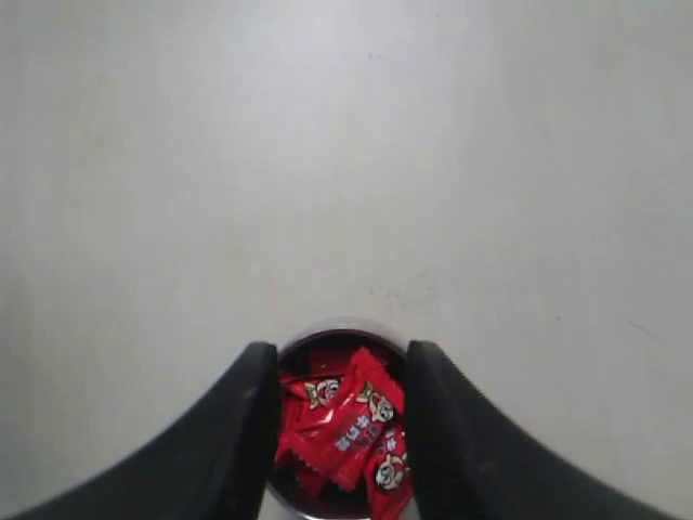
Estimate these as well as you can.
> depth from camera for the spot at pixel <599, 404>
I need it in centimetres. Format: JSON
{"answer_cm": 25.3}
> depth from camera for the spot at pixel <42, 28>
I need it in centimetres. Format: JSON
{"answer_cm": 29.9}
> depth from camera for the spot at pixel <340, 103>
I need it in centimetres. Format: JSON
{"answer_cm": 28.3}
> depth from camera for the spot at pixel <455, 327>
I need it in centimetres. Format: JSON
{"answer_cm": 26.0}
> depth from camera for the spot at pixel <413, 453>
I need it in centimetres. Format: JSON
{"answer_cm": 10.8}
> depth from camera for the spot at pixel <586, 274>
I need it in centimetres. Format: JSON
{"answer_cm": 26.2}
